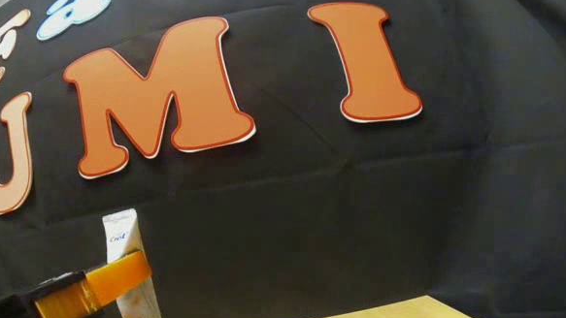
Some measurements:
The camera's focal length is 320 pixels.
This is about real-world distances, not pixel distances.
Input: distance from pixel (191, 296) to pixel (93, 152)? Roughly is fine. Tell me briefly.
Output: Estimated: 392 millimetres.
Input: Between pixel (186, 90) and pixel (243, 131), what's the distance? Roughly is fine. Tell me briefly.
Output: approx 139 millimetres
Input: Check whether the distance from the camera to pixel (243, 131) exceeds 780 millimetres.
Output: No.
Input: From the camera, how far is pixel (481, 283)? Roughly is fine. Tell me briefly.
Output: Roughly 514 millimetres.
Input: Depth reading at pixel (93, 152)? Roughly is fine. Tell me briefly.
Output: Pixel (93, 152) sits about 547 millimetres away.
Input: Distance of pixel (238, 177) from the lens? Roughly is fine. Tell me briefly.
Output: Around 557 millimetres.
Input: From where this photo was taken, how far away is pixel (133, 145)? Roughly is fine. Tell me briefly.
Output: That's 554 millimetres.
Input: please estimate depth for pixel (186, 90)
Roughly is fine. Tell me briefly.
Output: It's roughly 555 millimetres from the lens.
